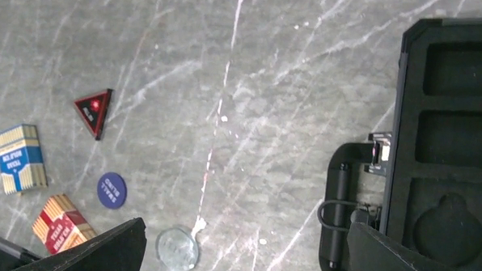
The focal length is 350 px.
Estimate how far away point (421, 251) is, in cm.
29.0
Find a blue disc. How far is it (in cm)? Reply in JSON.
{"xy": [110, 184], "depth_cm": 45.8}
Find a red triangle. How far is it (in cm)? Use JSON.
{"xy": [91, 105], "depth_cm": 45.6}
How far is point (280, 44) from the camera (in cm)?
36.5
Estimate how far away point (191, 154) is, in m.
0.413
